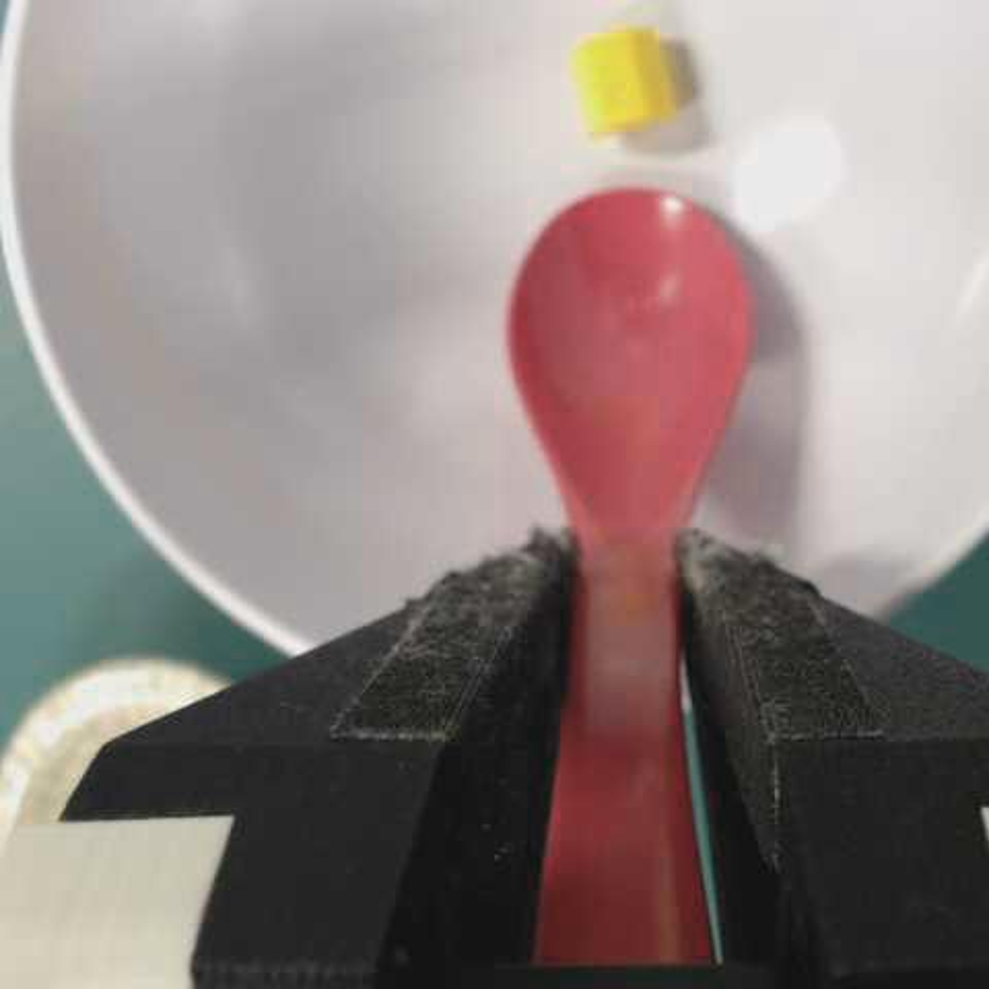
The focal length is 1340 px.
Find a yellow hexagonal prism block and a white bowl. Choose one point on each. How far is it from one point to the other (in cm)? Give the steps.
Yellow hexagonal prism block: pixel (623, 79), depth ≈ 21.5 cm
White bowl: pixel (312, 310), depth ≈ 21.9 cm
Difference in the image plane ≈ 6.3 cm
Depth difference = 21.9 − 21.5 = 0.4 cm
Total distance = √(difference in the image plane² + depth difference²) = √(6.3² + 0.4²) = 6.3 cm
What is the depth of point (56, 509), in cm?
26.0
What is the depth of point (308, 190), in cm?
22.0
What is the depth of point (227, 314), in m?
0.209
